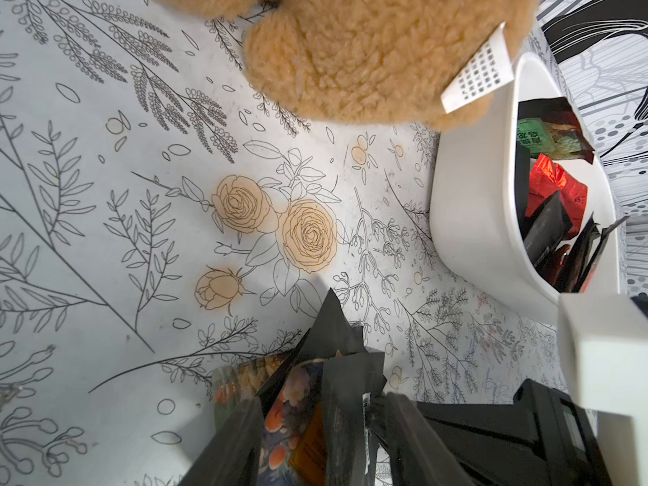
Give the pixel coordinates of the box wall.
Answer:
(474, 204)

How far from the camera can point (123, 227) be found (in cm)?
10.9

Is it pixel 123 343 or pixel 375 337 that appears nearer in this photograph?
pixel 123 343

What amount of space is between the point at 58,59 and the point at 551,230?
1.054 feet

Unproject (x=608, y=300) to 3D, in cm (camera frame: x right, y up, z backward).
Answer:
(10.3, -1.9, -10.4)

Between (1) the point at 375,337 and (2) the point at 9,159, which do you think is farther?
(1) the point at 375,337

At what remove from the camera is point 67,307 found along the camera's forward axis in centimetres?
9.7

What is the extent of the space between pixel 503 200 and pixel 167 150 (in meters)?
0.18

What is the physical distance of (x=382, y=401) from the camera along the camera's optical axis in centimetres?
15.4

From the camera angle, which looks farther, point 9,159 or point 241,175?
point 241,175

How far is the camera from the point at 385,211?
197mm

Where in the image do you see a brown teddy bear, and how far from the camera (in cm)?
(369, 51), 11.1 cm

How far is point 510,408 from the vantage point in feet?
0.47

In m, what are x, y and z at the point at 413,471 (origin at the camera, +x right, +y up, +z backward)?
(0.022, -0.052, -0.068)

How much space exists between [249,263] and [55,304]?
0.232ft

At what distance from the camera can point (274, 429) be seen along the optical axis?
0.11 m

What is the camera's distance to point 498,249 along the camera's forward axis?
0.17 meters

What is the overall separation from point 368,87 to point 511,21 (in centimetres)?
5.4

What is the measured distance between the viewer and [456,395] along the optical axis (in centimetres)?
22.2
